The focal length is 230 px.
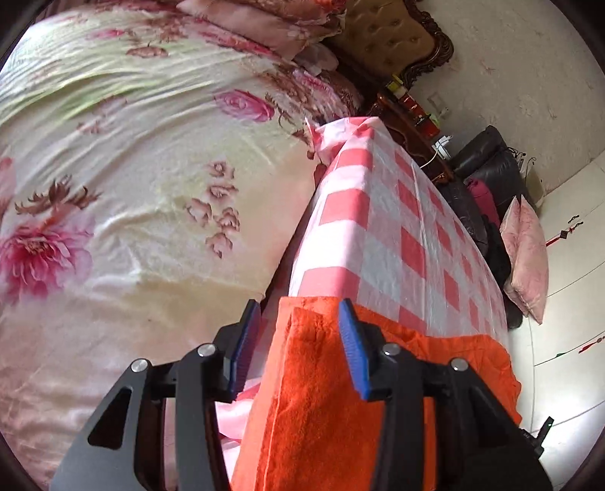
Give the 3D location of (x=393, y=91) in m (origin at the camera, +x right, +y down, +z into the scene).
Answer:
(0.488, -0.832, 0.991)

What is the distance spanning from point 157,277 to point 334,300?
7.11 inches

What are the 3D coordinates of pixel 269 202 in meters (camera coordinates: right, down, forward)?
(-0.050, -0.066, 0.352)

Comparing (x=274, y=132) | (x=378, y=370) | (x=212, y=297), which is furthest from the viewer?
(x=274, y=132)

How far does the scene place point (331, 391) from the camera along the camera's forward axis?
12.9cm

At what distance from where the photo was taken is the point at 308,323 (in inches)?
5.83

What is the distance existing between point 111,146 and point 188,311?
248 mm

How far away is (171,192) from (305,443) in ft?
0.961

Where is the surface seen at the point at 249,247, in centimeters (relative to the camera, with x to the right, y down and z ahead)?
(-7.0, 0.2, 30.2)

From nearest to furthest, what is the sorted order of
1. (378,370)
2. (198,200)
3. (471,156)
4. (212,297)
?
1. (378,370)
2. (212,297)
3. (198,200)
4. (471,156)

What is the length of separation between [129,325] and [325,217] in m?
0.230

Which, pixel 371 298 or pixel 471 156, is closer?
pixel 371 298

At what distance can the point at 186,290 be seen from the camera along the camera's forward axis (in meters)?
0.226

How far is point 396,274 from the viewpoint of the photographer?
225mm

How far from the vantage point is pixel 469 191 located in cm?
97.4

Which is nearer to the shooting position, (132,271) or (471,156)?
(132,271)

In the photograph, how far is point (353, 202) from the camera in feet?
0.788

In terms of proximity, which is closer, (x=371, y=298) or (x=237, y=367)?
(x=237, y=367)

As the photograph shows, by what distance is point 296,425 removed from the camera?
10.9 cm

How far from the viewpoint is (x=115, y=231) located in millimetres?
196

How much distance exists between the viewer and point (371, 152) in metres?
0.329

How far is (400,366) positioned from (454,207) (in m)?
1.059

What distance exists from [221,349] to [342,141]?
0.469 metres
